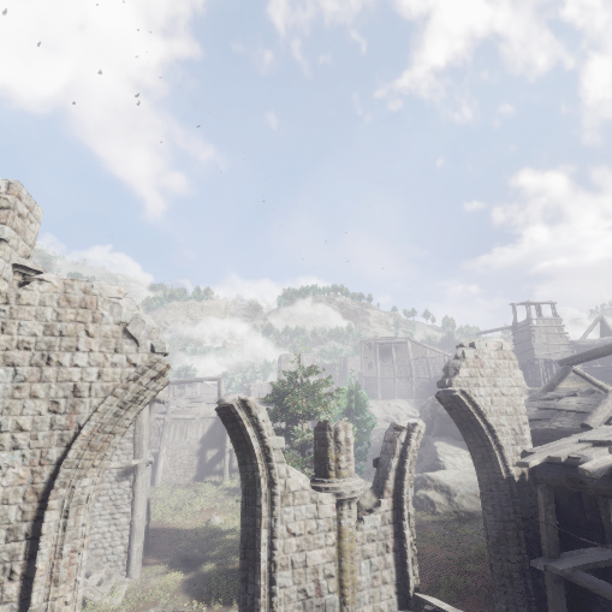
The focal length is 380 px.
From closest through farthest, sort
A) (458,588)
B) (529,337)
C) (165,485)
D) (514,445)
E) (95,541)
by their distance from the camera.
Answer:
(514,445) < (458,588) < (95,541) < (165,485) < (529,337)

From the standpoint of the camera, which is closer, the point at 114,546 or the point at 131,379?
the point at 131,379

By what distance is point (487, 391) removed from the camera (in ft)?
39.7

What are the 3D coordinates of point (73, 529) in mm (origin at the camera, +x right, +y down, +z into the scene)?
(-4240, 4108, 7430)

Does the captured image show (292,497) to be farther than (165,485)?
No

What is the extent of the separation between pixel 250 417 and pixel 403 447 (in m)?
4.32

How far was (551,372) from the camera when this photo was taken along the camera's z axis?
124ft

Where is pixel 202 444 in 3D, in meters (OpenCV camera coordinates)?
(-8.87, 12.00, 34.32)

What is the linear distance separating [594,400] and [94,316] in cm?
1545

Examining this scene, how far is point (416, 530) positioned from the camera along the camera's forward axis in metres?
19.7

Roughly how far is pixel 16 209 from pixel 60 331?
2.62m

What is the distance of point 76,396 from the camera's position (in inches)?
310

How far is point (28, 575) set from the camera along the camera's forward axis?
276 inches

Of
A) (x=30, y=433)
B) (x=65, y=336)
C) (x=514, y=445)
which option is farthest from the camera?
(x=514, y=445)

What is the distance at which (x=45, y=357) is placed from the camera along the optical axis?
7.85 m

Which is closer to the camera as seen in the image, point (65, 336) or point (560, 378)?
point (65, 336)

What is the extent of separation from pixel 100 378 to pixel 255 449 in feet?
11.6

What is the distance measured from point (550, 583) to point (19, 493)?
1232 centimetres

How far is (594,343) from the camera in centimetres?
4092

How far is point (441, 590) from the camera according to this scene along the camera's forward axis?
535 inches

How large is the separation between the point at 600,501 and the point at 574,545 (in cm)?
199

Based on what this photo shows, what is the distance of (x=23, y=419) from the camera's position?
24.6 ft

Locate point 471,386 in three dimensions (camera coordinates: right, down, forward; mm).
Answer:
(5217, 2519, 11875)
